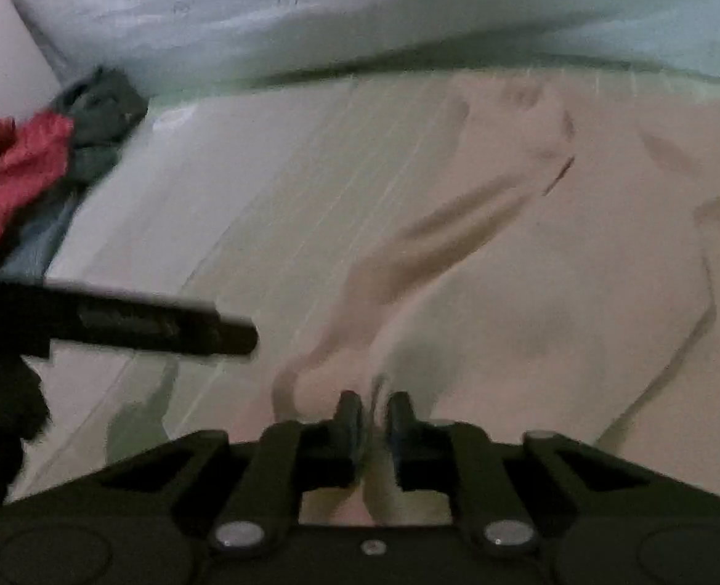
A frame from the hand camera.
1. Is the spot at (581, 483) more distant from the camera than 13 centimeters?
No.
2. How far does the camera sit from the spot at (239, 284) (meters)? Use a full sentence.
The z-distance from the camera to the spot at (239, 284) is 0.31 meters.
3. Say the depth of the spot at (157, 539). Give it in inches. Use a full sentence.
Looking through the camera, the spot at (157, 539) is about 2 inches away.
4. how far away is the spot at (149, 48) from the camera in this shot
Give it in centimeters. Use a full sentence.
Seen from the camera, the spot at (149, 48) lies at a depth of 64 centimeters.
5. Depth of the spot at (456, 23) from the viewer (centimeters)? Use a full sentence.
The camera is separated from the spot at (456, 23) by 47 centimeters.
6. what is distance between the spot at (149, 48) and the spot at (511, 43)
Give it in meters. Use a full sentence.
The direct distance between the spot at (149, 48) and the spot at (511, 43) works out to 0.57 meters.
